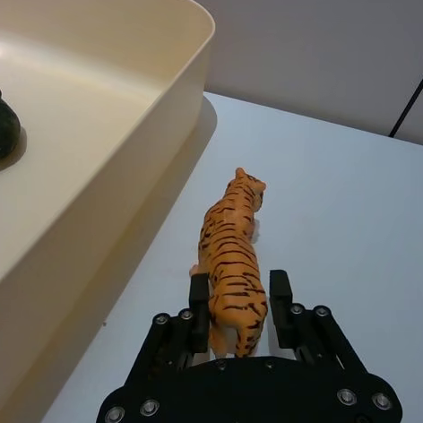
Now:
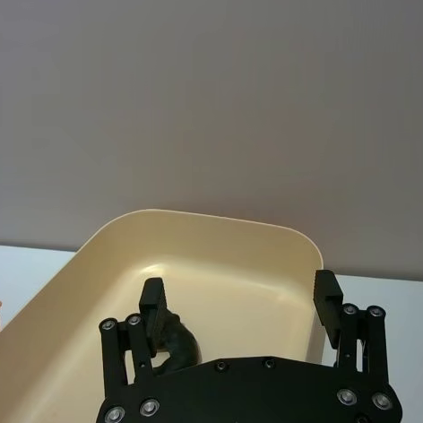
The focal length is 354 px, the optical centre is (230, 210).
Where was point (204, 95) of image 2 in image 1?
out of view
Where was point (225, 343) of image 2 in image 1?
[65, 143]
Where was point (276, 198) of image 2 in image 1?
out of view
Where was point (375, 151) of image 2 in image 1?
out of view
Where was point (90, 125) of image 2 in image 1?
out of view
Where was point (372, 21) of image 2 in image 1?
out of view
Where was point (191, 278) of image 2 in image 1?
[39, 68]
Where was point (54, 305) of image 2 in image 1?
out of view
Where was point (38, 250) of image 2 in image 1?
out of view
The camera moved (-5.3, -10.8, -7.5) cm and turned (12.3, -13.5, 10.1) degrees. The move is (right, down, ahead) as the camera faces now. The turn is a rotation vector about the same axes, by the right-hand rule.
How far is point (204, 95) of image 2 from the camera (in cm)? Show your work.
Same point in image 1: out of view, so can't triangulate
Estimated depth ~ 29.6 cm
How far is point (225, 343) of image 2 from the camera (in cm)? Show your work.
Same point in image 1: (65, 143)
Lens distortion: small
With the camera's turn undone = (65, 143) rotated by (-12.3, 13.5, -10.1) degrees = (157, 242)
Disparity in y = 242 - 343 = -101 px
Pixels from centre = 242 - 210 = 32 px
Depth = (focal length * move down - pixels from centre * move ahead) / disparity = (354 * (-10.8) - 32 * (-7.5)) / (-101) = (-3823.2 - (-240)) / (-101) = -3583.2 / (-101) = 35.5 cm
